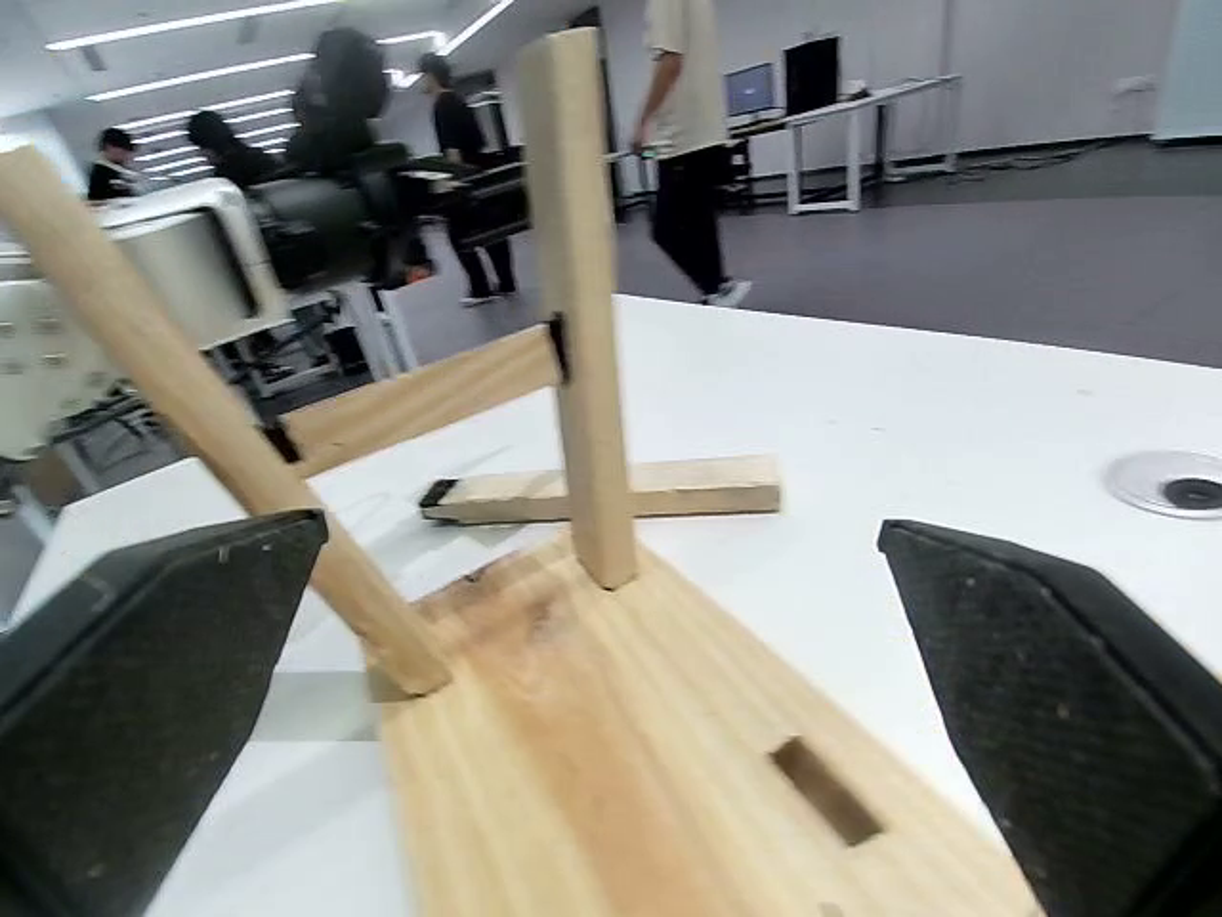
**Question:** How wide should I open the fingers to get around the thin wooden strip at <379, 415>? Answer in inches. Leave out the unit.
**Answer:** 0.9

**Question:** Need depth of the thin wooden strip at <379, 415> from the camera. Answer in inches. Leave out the unit.
**Answer:** 8.7

